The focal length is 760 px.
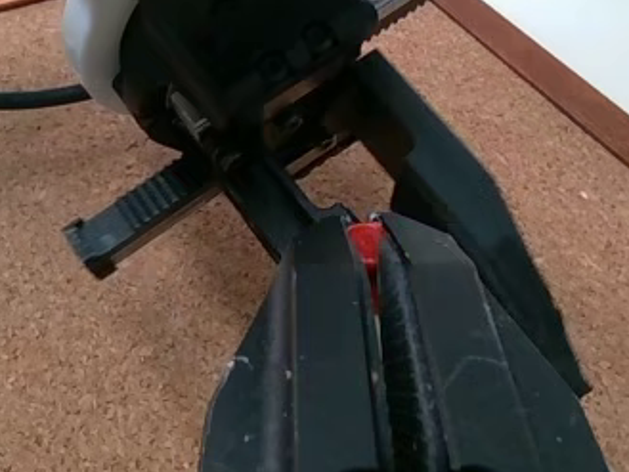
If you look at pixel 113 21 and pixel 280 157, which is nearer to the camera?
pixel 113 21

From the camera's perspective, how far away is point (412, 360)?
0.070 metres

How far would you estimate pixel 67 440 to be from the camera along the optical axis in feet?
0.581

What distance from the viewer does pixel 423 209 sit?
5.73 inches

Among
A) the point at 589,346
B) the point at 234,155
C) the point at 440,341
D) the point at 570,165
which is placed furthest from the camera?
the point at 570,165

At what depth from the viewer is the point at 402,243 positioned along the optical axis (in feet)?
0.285

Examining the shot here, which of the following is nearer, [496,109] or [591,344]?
[591,344]

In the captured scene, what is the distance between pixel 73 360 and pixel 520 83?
0.588ft

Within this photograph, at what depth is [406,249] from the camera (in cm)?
8.5

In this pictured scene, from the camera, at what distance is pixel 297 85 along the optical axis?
0.447ft

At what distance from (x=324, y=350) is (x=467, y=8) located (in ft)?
0.859

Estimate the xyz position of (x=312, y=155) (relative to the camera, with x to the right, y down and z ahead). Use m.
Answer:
(-0.001, -0.019, 0.178)

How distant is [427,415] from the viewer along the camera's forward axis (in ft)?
0.214

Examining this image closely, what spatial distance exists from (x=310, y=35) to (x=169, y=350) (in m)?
0.095

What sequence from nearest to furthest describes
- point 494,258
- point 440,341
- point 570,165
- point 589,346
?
1. point 440,341
2. point 494,258
3. point 589,346
4. point 570,165

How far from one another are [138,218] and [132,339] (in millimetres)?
35

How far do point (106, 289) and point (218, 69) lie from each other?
3.69 inches

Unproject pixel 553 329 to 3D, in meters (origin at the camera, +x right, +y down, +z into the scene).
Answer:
(0.044, 0.017, 0.143)

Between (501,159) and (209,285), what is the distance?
0.341 ft

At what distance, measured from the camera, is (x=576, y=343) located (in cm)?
20.0

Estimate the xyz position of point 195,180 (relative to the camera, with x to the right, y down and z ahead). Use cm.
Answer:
(-2.9, -1.3, 18.2)

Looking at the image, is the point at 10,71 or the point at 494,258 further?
the point at 10,71

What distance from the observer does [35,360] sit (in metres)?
0.190
